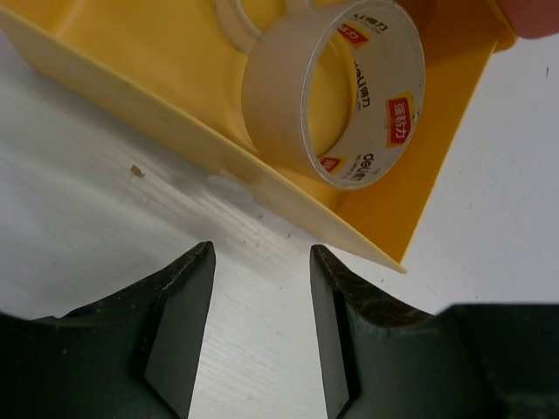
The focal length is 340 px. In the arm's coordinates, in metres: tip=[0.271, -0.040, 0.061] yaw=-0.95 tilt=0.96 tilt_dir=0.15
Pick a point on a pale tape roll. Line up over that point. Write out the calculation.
Pale tape roll: pixel (377, 28)
Going straight down, the gripper lands at: (219, 239)
Offset right in the picture ≈ 0.061 m
Offset up in the picture ≈ 0.105 m
Picture right, in the arm's axes = (cos(yaw), sin(yaw)) = (cos(-0.95), sin(-0.95)) = (0.582, -0.813)
Picture up, in the arm's axes = (-sin(yaw), cos(yaw)) = (0.813, 0.582)
Move = offset right × picture right + offset up × picture up = 0.061 × (0.582, -0.813) + 0.105 × (0.813, 0.582) = (0.121, 0.012) m
Goal = tip + move = (0.271, -0.040) + (0.121, 0.012) = (0.392, -0.028) m
Length of the move = √(0.121² + 0.012²) = 0.122 m
Lined up already (within 0.02 m)? 0.122 ≥ 0.02, so no
